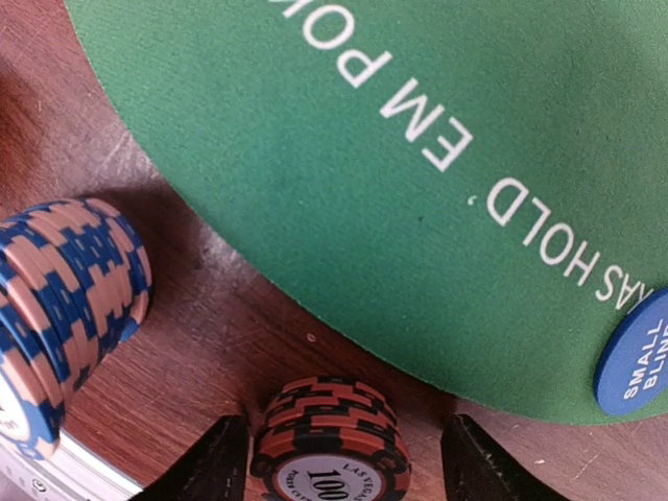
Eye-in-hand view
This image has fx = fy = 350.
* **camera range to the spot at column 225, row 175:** 72 millimeters
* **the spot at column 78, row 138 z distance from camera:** 72 millimeters
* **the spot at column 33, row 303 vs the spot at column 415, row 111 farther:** the spot at column 415, row 111
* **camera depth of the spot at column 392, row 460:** 69 millimeters
